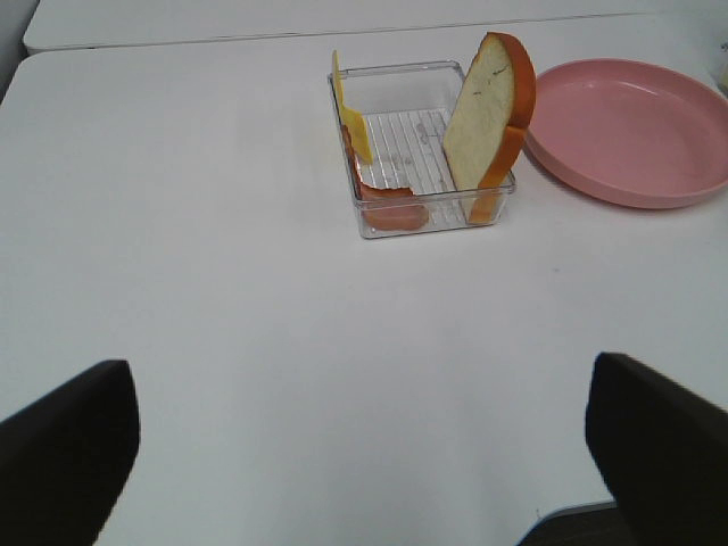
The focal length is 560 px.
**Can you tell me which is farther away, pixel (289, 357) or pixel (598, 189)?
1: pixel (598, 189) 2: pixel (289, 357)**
1

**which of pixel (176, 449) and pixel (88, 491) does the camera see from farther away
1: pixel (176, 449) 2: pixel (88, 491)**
1

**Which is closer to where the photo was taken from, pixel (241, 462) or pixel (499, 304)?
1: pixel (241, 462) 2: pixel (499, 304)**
1

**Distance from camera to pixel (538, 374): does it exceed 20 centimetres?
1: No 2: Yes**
2

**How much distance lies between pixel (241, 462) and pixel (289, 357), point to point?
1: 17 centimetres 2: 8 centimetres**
2

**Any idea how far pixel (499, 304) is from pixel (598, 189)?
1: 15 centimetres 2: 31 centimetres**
1

